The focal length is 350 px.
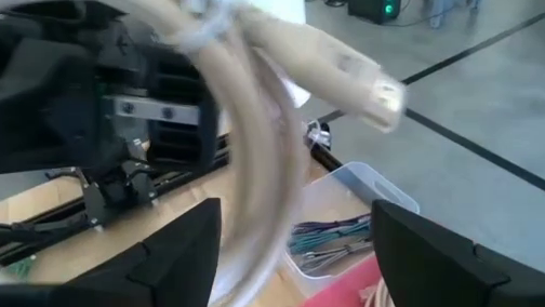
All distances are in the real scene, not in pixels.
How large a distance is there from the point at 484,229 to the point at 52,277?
1589mm

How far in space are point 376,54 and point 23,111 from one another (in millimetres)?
2956

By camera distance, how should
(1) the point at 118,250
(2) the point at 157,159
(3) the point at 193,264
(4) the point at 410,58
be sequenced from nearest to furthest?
(3) the point at 193,264, (2) the point at 157,159, (1) the point at 118,250, (4) the point at 410,58

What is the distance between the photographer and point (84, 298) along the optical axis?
0.039 metres

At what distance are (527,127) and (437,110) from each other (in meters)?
0.471

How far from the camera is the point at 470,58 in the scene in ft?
8.567

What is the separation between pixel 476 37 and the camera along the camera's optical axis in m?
2.871

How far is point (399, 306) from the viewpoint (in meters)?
0.090

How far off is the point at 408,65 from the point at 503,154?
3.513ft

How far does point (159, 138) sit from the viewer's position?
0.578 ft

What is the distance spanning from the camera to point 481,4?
132.68 inches

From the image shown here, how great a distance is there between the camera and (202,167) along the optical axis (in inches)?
7.09

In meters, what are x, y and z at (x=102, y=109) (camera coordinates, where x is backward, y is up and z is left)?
(-0.166, 0.021, 0.082)

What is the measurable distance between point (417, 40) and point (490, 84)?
32.66 inches

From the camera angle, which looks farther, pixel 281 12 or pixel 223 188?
pixel 223 188

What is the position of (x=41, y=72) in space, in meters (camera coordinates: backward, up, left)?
(-0.142, 0.033, 0.095)

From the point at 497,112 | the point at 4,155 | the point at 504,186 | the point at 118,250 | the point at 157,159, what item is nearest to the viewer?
the point at 4,155

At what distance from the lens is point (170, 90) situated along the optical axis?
0.169 meters

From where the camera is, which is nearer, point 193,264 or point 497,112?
point 193,264

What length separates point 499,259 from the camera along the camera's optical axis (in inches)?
2.71

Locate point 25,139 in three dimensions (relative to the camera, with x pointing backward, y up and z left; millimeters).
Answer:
(-144, 6, 104)

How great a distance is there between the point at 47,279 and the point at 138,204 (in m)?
0.183

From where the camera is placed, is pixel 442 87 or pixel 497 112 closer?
pixel 497 112
